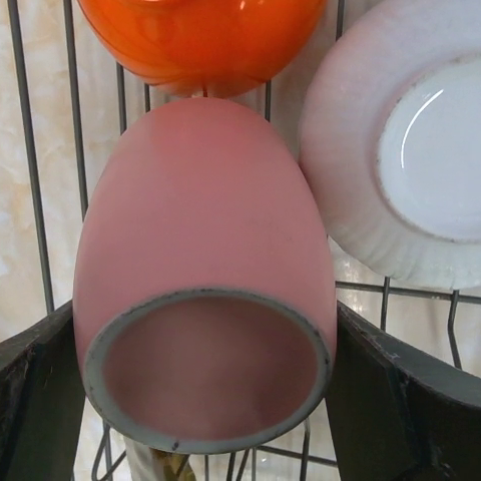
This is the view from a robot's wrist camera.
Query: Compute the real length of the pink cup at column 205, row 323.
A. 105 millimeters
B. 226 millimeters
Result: A. 105 millimeters
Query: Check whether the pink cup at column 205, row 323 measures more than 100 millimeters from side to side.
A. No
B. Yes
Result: A. No
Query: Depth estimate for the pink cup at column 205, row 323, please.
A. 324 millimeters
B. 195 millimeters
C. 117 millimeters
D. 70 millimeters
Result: C. 117 millimeters
